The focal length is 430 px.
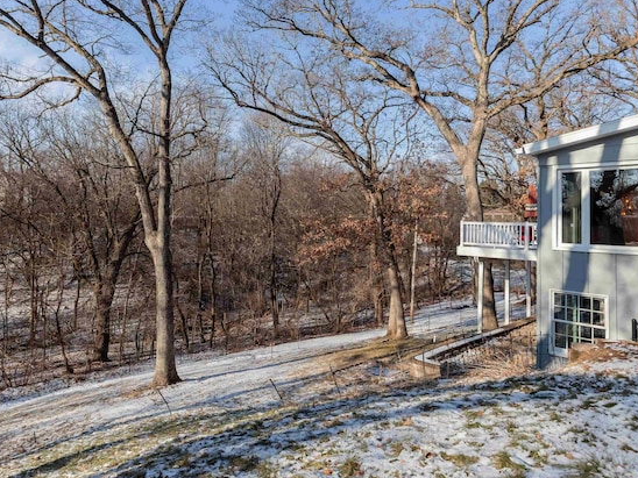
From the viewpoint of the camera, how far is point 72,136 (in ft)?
51.4

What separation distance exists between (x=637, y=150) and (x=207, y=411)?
800 centimetres

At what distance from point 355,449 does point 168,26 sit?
9.56 m

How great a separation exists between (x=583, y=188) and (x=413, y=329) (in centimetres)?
938

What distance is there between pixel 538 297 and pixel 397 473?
6.40m

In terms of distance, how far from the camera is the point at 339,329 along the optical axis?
18707 millimetres

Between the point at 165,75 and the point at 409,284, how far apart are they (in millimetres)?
18279

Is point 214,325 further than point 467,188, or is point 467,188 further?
point 214,325

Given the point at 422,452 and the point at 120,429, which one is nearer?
the point at 422,452

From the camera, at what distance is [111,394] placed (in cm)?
911

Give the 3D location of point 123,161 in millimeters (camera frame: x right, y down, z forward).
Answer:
(-6041, -2413, 13183)

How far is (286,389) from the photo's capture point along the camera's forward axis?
8.01m

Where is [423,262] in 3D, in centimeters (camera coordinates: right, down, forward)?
(638, 143, 2610)

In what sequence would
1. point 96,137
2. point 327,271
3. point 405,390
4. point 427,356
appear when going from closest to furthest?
point 405,390 < point 427,356 < point 96,137 < point 327,271

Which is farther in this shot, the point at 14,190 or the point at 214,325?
the point at 214,325

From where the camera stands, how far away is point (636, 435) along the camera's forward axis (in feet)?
10.7

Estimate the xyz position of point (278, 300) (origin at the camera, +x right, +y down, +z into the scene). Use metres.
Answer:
(-2.09, 3.21, 22.09)

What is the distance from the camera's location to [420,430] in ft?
11.9

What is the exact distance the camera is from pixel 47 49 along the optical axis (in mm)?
8502

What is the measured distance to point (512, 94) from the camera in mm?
13173

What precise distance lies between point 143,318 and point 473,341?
13.0 m

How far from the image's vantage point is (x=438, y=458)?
10.3ft

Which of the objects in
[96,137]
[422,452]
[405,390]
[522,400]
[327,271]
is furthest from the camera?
[327,271]
